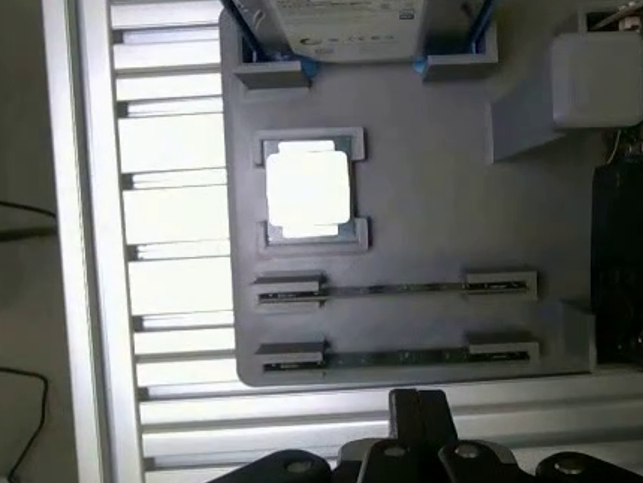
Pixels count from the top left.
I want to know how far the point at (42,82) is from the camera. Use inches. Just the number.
46.9
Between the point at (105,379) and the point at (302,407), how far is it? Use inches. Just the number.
4.6
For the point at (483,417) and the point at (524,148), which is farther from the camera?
point at (483,417)
